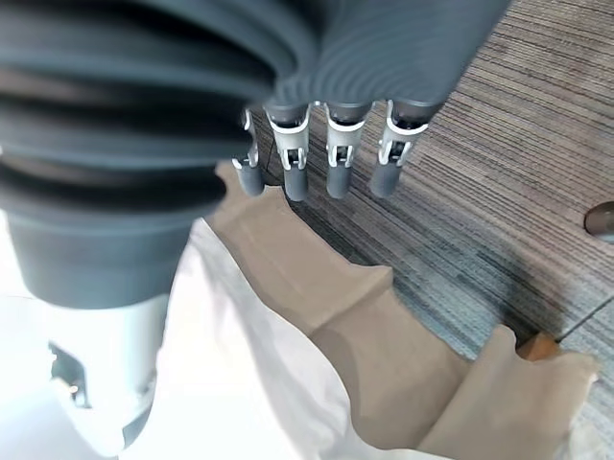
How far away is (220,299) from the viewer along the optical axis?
0.366 meters

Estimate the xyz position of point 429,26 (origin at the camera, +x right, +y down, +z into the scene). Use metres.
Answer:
(0.028, -0.045, 0.063)

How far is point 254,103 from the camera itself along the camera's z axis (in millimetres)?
68

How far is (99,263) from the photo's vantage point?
0.217 feet

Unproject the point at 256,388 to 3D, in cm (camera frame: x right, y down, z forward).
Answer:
(-3.6, 14.1, 29.4)

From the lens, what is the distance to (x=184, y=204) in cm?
6.7

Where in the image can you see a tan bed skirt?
(317,278)

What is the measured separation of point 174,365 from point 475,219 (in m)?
0.492

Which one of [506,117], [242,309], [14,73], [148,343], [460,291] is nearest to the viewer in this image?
[14,73]

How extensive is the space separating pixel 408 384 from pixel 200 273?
0.977ft

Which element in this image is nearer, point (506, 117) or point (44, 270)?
point (44, 270)

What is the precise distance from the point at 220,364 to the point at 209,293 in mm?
91

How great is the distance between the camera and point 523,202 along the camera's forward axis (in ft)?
1.478

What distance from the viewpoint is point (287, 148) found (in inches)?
5.94

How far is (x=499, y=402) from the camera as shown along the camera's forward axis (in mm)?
372

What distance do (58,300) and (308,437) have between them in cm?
27.7

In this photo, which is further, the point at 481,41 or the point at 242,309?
the point at 242,309

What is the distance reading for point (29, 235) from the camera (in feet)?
0.207
